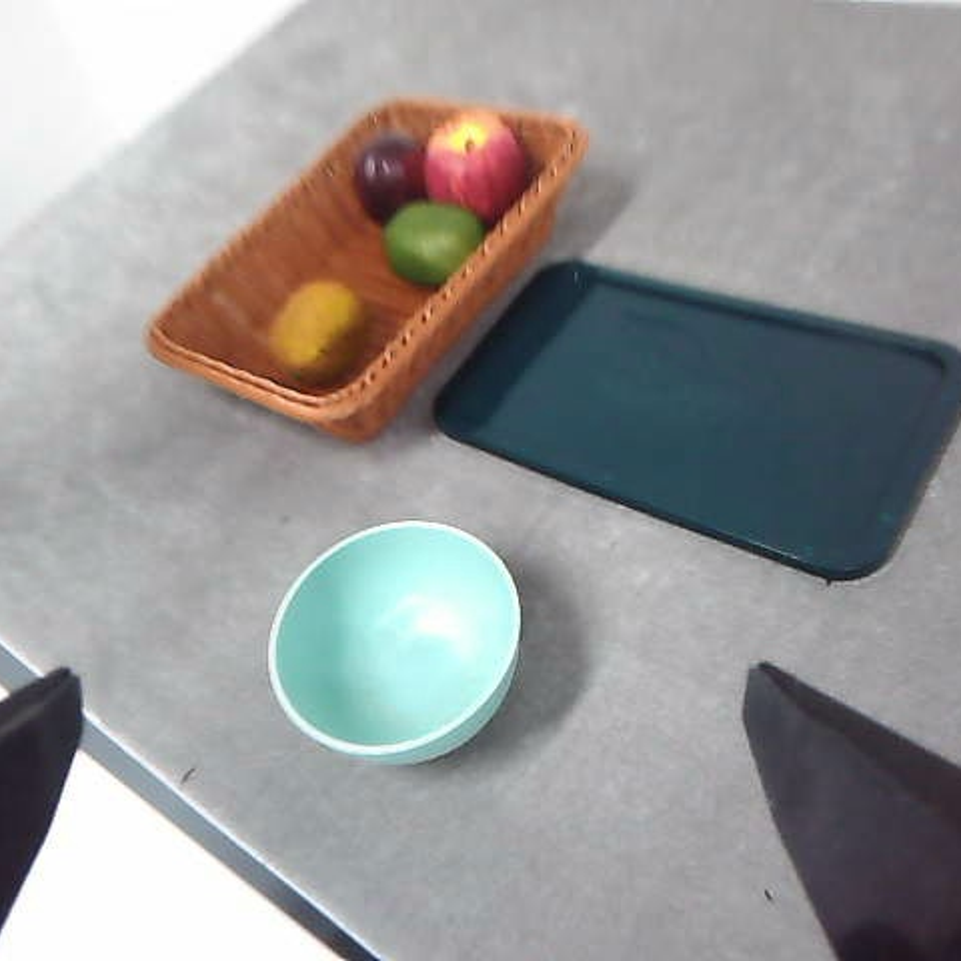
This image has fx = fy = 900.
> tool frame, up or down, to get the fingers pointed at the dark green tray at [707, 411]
To aim directly at the dark green tray at [707, 411], the end effector must shift, in its own frame, down.
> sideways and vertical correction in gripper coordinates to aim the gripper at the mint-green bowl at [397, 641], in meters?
The alignment correction needed for the mint-green bowl at [397, 641] in the gripper's frame is 0.008 meters to the left and 0.172 meters down.
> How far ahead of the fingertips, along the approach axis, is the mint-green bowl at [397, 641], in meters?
The mint-green bowl at [397, 641]: 0.294 meters.
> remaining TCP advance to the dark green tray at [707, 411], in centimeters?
Looks like 38.7 centimeters.
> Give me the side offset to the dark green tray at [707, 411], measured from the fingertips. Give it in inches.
6.6 inches to the right to line up with the dark green tray at [707, 411].
